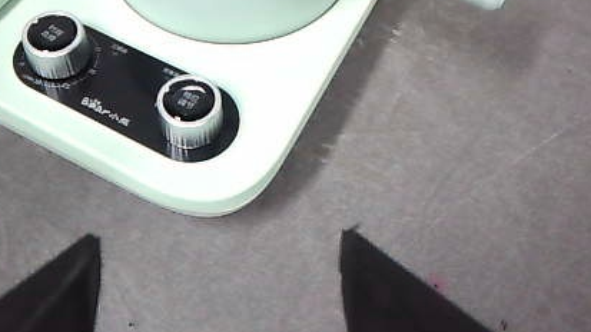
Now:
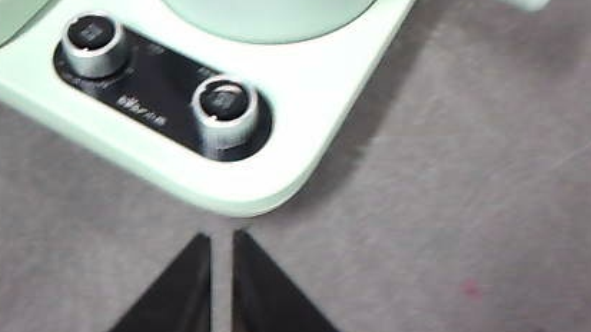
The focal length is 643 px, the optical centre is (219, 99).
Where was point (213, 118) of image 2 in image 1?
[178, 118]
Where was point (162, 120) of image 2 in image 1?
[126, 121]
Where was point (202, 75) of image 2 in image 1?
[167, 75]
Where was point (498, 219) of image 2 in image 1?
[460, 213]
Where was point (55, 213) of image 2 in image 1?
[18, 218]
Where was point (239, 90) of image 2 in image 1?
[204, 90]
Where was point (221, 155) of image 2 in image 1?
[186, 155]
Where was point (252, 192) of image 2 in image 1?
[218, 192]
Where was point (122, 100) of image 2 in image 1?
[85, 102]
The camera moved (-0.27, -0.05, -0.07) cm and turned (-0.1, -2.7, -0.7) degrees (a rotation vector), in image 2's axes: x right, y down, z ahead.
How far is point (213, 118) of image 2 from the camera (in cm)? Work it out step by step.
Same point in image 1: (178, 118)
Lens distortion: small
Corrected for the turn = (178, 118) rotated by (0.1, 2.7, 0.7) degrees = (208, 117)
Parallax in x = 208 - 213 = -5 px, too small to triangulate
Depth by eye ≈ 32.0 cm
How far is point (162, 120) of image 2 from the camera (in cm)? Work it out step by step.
Same point in image 1: (126, 121)
Lens distortion: small
Corrected for the turn = (126, 121) rotated by (0.1, 2.7, 0.7) degrees = (156, 119)
Parallax in x = 156 - 162 = -6 px, too small to triangulate
Depth by eye ≈ 34.0 cm
